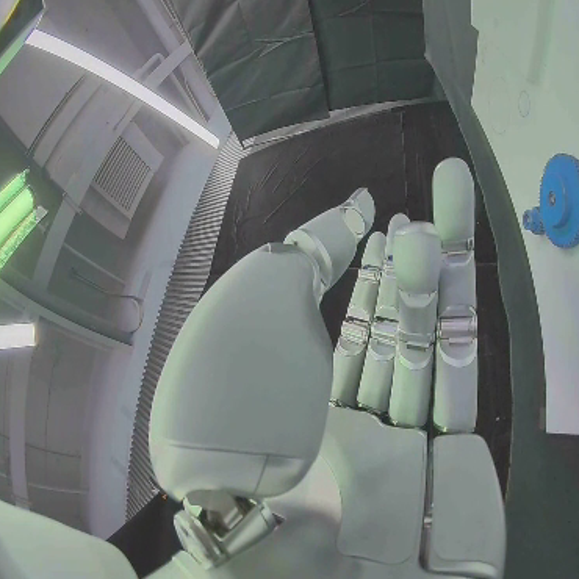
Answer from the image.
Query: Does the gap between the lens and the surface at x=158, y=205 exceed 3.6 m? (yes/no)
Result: no
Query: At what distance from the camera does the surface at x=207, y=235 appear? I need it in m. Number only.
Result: 1.27
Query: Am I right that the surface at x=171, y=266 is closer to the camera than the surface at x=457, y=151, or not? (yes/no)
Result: no
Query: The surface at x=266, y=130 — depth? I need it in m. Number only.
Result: 1.27
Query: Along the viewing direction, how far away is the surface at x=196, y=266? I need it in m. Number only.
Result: 1.20
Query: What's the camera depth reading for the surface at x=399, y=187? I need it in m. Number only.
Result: 0.74
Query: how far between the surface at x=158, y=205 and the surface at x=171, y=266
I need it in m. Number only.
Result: 0.78
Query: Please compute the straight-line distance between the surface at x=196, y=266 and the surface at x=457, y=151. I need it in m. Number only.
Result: 1.42
